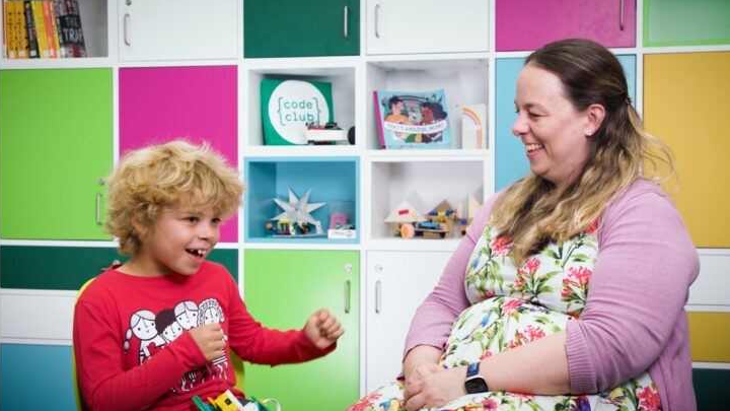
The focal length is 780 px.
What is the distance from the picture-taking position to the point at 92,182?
123 inches

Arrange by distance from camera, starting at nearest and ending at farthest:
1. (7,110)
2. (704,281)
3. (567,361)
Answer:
(567,361)
(704,281)
(7,110)

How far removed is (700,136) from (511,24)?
0.76 meters

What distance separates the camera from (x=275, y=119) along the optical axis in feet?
10.2

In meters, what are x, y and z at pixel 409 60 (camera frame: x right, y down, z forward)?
(0.16, -0.54, 2.88)

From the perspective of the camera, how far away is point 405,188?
10.7ft

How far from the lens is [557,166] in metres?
1.72

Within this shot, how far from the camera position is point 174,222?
1605 mm

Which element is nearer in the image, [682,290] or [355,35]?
[682,290]

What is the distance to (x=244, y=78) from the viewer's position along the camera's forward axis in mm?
3003

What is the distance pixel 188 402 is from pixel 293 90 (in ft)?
5.94

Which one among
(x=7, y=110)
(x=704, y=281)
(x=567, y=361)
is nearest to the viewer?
(x=567, y=361)

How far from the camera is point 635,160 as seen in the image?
5.37 feet

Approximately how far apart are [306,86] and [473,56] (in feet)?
2.41

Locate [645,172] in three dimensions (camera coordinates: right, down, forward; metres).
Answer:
(0.66, -0.08, 1.82)

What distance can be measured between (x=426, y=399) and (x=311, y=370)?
5.06 ft

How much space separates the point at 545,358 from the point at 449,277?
0.45 metres

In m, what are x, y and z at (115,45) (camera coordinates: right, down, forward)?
(-0.99, -0.64, 3.09)

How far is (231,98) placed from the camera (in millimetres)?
3022

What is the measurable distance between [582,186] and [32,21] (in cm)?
246

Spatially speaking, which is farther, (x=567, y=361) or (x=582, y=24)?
(x=582, y=24)

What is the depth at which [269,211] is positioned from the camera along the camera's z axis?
10.7 feet
